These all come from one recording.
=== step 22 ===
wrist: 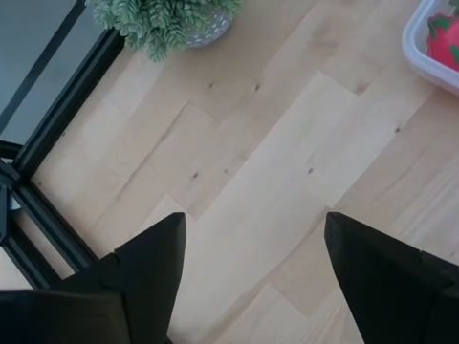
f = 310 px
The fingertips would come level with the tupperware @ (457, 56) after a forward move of 150 millimetres.
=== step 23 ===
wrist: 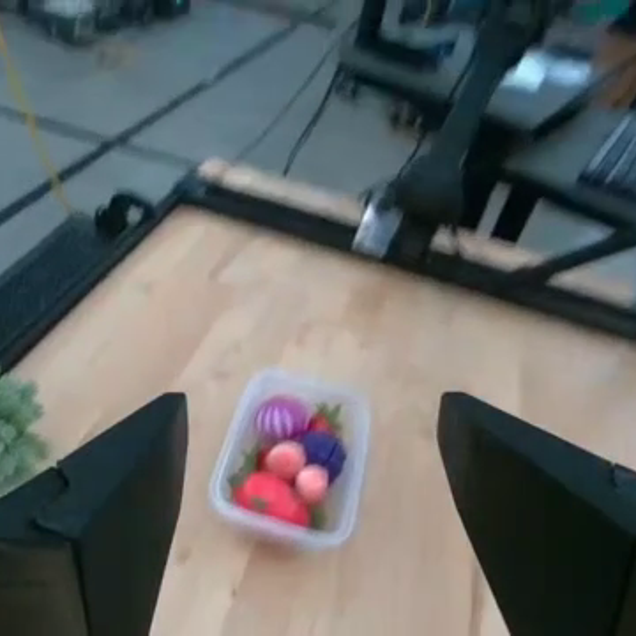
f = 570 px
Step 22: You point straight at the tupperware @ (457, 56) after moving 159 millimetres right and 60 millimetres up.
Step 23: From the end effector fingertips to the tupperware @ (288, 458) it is 401 millimetres.
